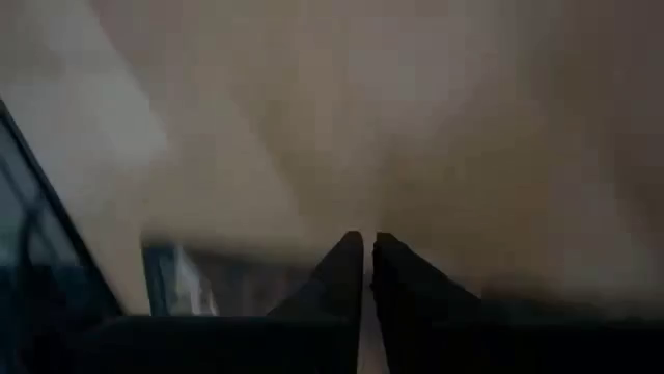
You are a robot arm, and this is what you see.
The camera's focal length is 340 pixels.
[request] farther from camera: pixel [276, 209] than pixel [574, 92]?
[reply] Yes.
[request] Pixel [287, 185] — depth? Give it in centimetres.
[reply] Somewhere near 12.9 cm.
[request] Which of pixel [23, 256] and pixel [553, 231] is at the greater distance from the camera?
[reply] Pixel [23, 256] is deeper.
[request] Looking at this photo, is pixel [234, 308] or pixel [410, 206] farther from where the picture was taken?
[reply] Pixel [234, 308] is more distant.
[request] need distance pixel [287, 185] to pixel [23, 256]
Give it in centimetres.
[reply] 21.0 cm
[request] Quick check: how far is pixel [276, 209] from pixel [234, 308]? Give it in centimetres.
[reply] Somewhere around 5.6 cm.
